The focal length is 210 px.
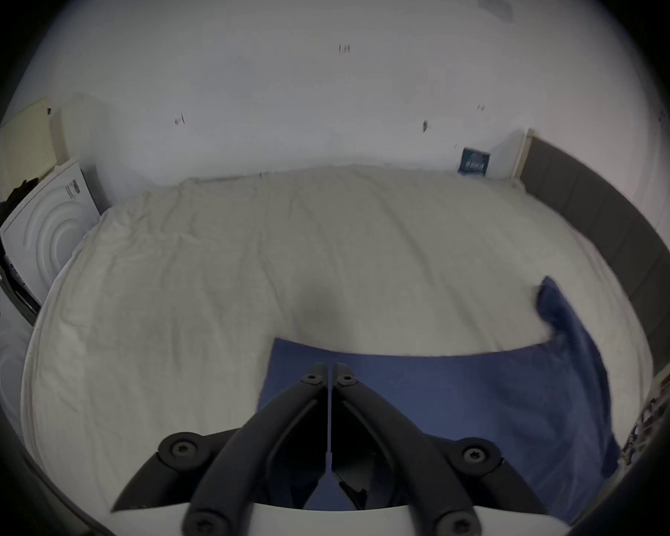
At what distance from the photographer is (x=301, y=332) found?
24.9 centimetres

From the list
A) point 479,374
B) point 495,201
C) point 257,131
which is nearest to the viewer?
point 479,374

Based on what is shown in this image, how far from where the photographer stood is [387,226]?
42.2 centimetres

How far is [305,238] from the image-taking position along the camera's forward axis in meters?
0.384

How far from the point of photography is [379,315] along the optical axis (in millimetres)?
269

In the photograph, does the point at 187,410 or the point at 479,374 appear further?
the point at 479,374

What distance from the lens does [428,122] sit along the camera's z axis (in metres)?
0.679

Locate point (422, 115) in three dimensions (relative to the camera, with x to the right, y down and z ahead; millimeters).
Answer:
(352, -611, 659)

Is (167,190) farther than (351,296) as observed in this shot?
Yes

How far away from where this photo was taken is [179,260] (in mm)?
335

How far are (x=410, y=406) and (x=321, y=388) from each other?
16.4 cm

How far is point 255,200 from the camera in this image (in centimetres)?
50.4

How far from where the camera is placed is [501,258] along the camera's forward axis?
0.360m

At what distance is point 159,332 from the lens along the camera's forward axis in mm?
229

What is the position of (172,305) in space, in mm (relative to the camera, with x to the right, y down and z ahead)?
(-254, 57, 264)

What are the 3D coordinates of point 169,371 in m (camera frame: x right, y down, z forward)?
(-0.211, 0.132, 0.194)

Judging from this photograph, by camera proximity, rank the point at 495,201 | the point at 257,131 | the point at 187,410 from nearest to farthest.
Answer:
1. the point at 187,410
2. the point at 495,201
3. the point at 257,131

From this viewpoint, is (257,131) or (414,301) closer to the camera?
(414,301)

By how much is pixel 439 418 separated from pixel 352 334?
14.5 centimetres

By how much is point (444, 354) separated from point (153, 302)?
1.454 feet

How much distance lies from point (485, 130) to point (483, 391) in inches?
41.93

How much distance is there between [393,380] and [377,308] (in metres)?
0.099

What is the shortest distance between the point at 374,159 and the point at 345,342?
776 mm
